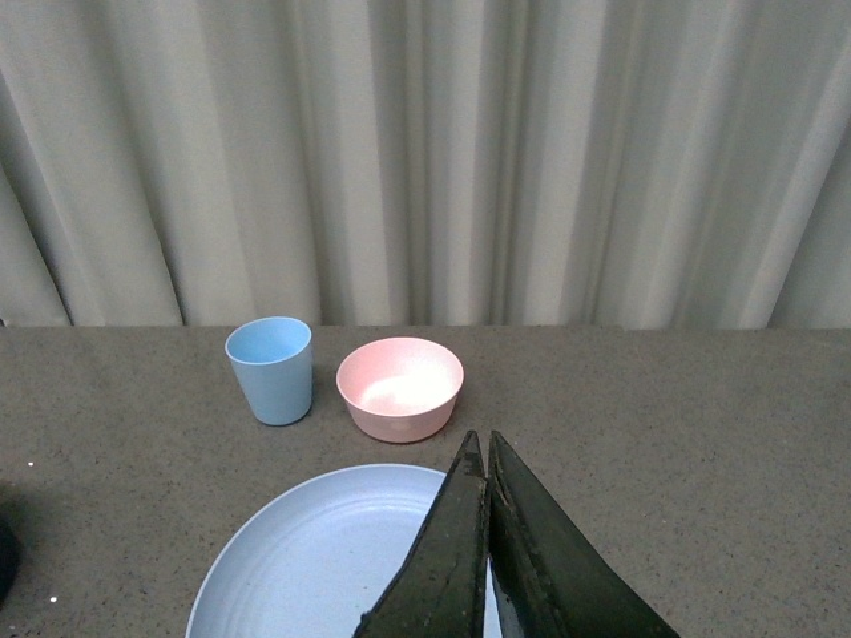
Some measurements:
Which side of the image centre has room free of the cup, left or right?
right
Which border of the image, right or left, is farther from the cup?
right
